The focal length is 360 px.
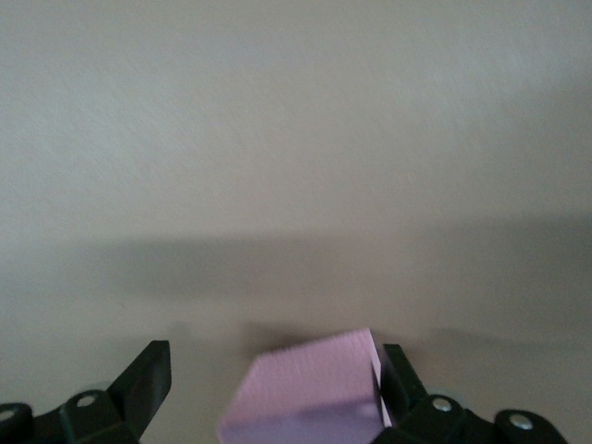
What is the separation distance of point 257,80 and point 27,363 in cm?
20.8

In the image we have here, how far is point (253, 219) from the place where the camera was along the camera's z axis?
17.6 centimetres

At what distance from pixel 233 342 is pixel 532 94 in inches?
7.06

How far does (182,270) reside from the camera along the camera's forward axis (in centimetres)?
18.5

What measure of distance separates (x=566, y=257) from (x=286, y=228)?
0.125 meters

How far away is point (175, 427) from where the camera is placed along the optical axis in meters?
0.197

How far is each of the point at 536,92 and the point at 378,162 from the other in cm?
7.0

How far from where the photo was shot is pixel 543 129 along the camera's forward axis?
0.151 meters

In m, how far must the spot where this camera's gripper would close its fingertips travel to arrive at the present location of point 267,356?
0.017

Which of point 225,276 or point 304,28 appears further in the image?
point 225,276

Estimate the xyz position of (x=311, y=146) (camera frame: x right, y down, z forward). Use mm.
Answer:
(6, -37, 167)

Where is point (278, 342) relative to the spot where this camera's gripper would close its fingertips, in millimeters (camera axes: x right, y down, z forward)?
(0, -3, 17)

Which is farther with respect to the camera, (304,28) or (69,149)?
(69,149)

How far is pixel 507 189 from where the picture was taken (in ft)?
0.511

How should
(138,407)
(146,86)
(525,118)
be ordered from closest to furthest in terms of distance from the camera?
(138,407) → (525,118) → (146,86)

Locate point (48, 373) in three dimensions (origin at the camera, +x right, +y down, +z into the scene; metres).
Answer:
(-0.146, 0.086, 0.207)

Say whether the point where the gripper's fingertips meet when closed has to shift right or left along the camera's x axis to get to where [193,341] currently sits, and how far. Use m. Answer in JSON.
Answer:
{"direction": "left", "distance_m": 0.045}

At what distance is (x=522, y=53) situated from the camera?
0.148 meters

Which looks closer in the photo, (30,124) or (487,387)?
(487,387)

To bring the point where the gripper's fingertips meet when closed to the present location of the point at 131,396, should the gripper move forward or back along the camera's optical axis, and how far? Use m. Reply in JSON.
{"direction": "back", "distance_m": 0.048}

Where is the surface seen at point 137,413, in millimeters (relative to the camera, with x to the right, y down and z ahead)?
(-54, 63, 120)

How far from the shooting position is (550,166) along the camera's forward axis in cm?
15.2

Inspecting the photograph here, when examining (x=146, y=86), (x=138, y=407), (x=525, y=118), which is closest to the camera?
(x=138, y=407)

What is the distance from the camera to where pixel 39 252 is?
0.198 m

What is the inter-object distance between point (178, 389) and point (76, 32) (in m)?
0.193

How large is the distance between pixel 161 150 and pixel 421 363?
0.165 meters

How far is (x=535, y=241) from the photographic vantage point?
0.157 meters
